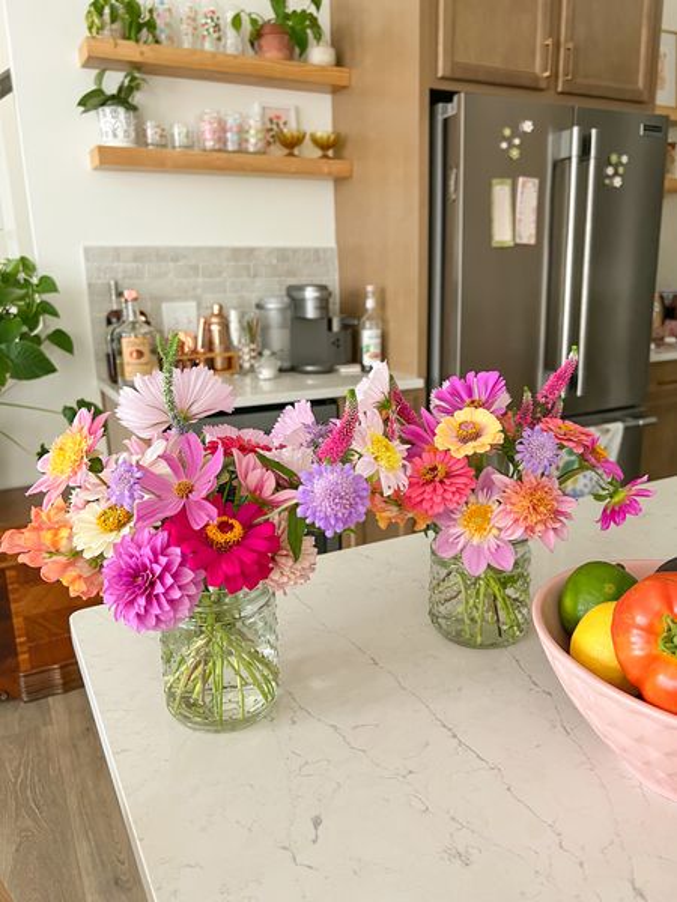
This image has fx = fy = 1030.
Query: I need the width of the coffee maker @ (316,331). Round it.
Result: 0.2 m.
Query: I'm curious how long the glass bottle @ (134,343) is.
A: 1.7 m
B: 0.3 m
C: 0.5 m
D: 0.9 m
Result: B
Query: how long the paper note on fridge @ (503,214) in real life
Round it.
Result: 0.2 m.
